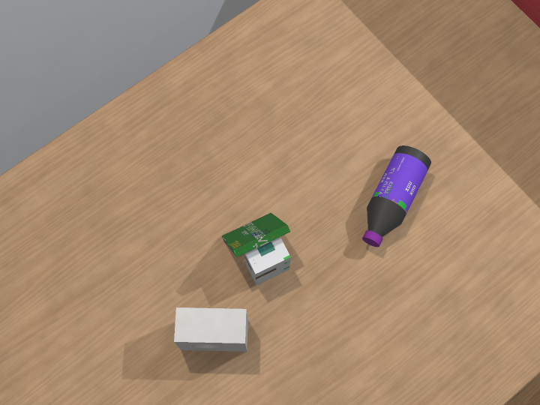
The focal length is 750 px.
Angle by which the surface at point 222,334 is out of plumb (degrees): 90
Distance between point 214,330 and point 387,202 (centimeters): 33.6
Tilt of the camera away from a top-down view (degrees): 19
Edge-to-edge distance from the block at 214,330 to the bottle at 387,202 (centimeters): 22.0
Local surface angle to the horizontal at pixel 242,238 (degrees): 59
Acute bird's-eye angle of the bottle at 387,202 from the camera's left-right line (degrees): 62
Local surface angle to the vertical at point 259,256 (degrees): 90
